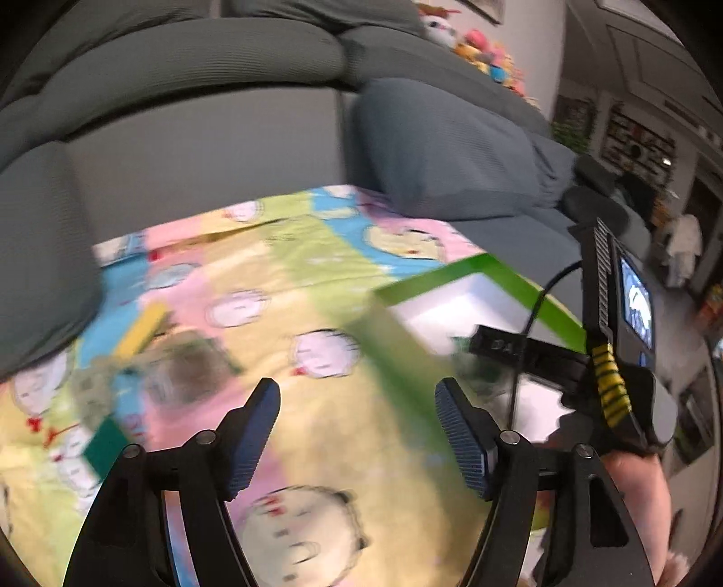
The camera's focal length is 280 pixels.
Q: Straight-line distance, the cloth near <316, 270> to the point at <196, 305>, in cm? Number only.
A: 17.6
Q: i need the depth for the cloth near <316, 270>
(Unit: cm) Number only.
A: 39.5
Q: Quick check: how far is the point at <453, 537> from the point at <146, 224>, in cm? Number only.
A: 63.9
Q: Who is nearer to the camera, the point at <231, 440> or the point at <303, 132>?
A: point at <231, 440>
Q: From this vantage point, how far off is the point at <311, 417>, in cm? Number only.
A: 22.7
